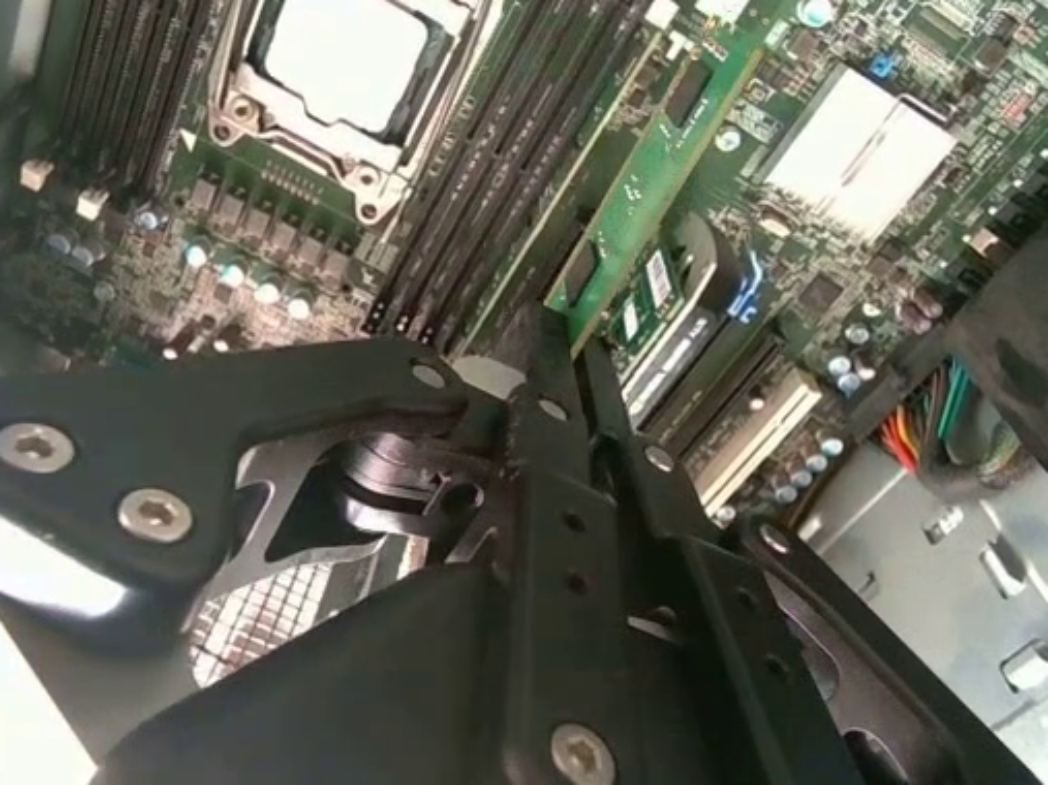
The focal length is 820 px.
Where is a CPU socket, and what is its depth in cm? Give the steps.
Pixel: (362, 23)
Edge pixels: (232, 19), (464, 86)
Apparent span = sqrt((464 - 232)**2 + (86 - 19)**2) = 241 px
True span ~ 7.6 cm
Distance from the camera = focal length * true span / apparent span = 820 * 7.6 / 241 = 25.9 cm
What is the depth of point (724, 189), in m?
0.278
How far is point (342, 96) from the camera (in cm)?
26.5
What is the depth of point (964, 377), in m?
0.273
